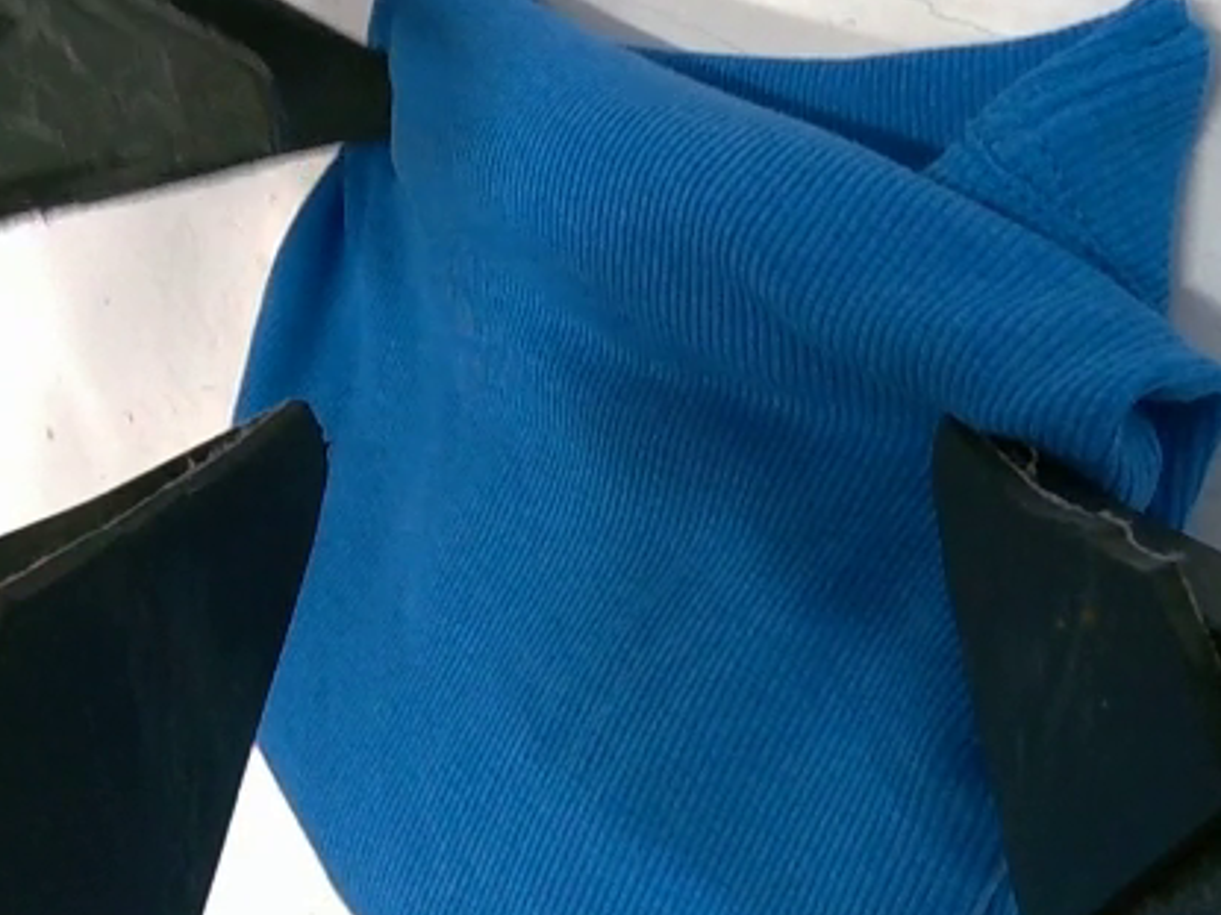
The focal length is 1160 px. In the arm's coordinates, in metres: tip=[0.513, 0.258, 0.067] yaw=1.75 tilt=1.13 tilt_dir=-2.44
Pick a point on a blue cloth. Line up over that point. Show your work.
Blue cloth: at (619, 728)
Going straight down, the gripper lands at: (750, 429)
Offset right in the picture ≈ -0.020 m
Offset up in the picture ≈ -0.046 m
Picture right, in the arm's axes = (cos(yaw), sin(yaw)) = (cos(1.75), sin(1.75)) = (-0.178, 0.984)
Picture up, in the arm's axes = (-sin(yaw), cos(yaw)) = (-0.984, -0.178)
Move = offset right × picture right + offset up × picture up = -0.020 × (-0.178, 0.984) + (-0.046) × (-0.984, -0.178) = (0.049, -0.011) m
New position = tip + move = (0.513, 0.258) + (0.049, -0.011) = (0.562, 0.247) m
Distance to move = √(0.049² + (-0.011)²) = 0.050 m
Lined up already (within 0.02 m)? 0.050 ≥ 0.02, so no
